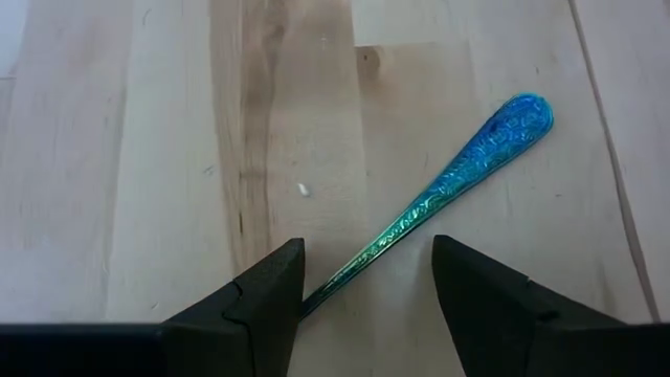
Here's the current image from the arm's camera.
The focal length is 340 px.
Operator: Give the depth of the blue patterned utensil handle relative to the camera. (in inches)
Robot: 4.4
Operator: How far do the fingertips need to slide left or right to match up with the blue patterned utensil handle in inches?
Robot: 2.0 to the right
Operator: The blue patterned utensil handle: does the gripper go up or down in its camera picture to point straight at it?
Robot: up
